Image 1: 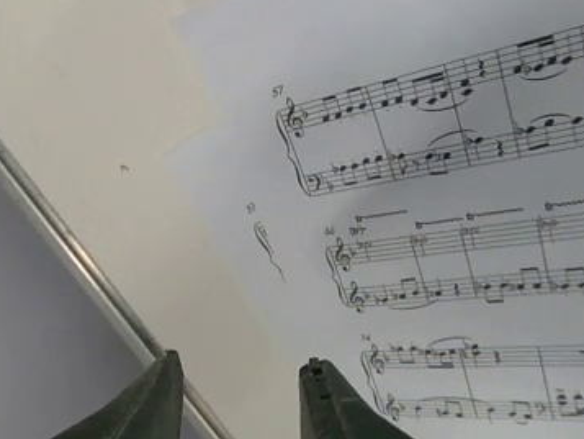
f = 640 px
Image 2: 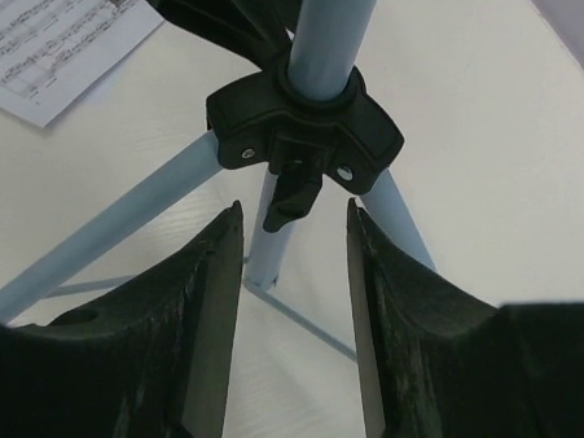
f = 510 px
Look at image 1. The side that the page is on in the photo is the right.
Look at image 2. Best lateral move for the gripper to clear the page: right.
